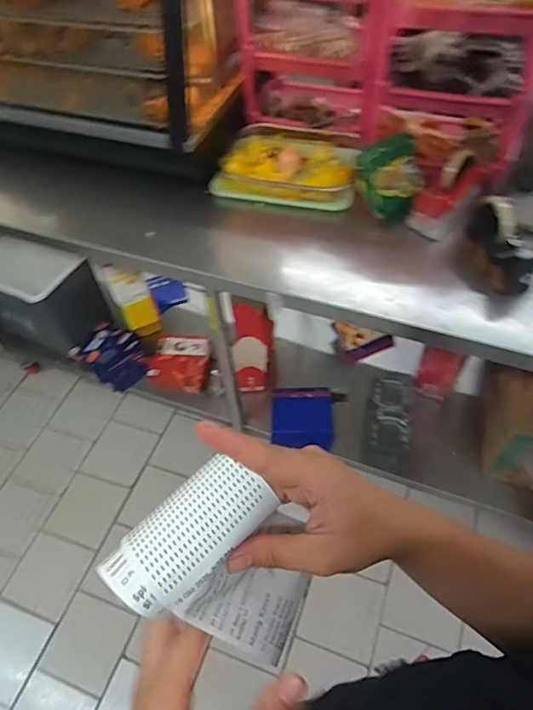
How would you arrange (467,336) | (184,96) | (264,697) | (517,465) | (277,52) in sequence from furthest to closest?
(517,465), (277,52), (184,96), (467,336), (264,697)

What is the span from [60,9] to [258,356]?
0.995 meters

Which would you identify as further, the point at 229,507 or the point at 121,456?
the point at 121,456

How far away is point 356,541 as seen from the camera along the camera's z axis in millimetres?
277

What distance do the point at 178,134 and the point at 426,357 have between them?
91.1cm

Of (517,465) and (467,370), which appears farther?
(467,370)

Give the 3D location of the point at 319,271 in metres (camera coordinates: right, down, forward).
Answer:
(0.117, -0.185, 1.096)

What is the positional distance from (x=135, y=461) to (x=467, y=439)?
3.460 ft

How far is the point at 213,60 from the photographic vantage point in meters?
1.043

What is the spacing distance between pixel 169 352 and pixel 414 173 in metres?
0.941

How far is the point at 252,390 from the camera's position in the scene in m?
1.586

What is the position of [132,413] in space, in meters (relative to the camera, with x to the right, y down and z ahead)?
(-0.461, 0.201, 1.709)

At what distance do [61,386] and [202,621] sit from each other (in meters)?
1.724

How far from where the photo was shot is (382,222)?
3.351 ft

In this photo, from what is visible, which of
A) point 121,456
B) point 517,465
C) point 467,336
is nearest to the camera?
point 467,336

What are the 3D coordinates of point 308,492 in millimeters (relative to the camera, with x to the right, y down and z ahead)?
(23, 74, 269)

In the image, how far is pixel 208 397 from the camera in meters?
1.585

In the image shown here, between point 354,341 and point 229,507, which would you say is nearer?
point 229,507

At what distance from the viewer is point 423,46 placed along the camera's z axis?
1.039 m

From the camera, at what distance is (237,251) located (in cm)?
115.3

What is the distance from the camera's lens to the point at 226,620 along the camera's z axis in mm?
275

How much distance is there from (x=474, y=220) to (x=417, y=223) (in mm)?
114

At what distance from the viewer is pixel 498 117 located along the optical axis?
1.062 m
